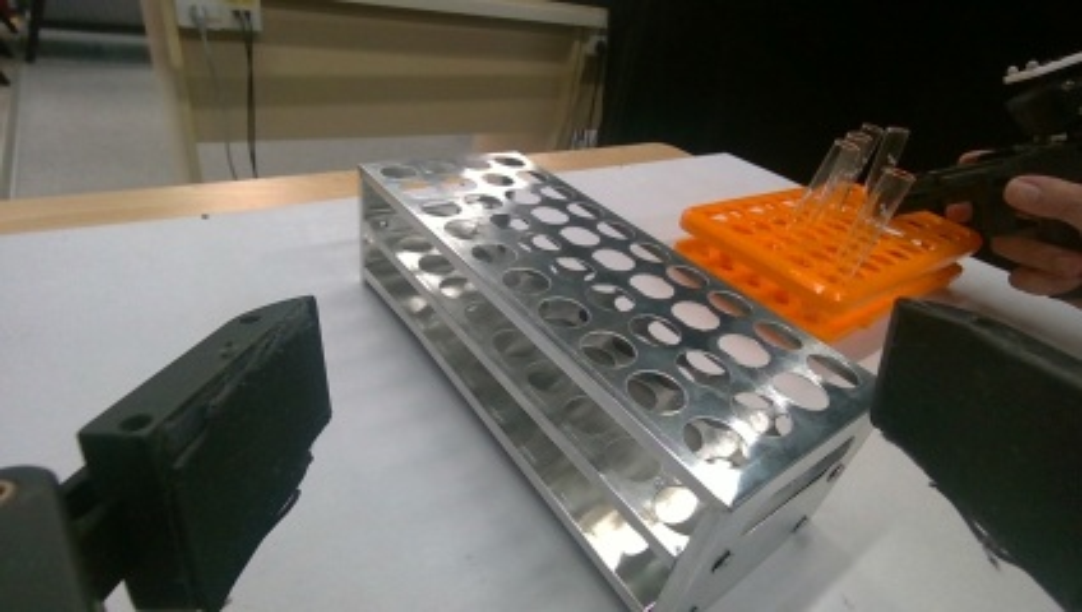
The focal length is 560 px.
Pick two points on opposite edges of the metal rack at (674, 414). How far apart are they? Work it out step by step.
Actual span: about 12.0 cm
Edge pixels: (512, 458), (653, 239)
Span in pixels = sqrt((653 - 512)^2 + (458 - 239)^2) = 260 px
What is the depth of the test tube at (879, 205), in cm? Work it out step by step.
Actual span: about 6.1 cm
Edge pixels: (841, 269), (901, 171)
Span in pixels = sqrt((901 - 841)^2 + (269 - 171)^2) = 115 px
Distance = focal length * actual span / span in pixels = 560 * 6.1 / 115 = 29.7 cm
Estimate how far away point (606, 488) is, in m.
0.180
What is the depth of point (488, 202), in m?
0.275
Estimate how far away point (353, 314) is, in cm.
30.4
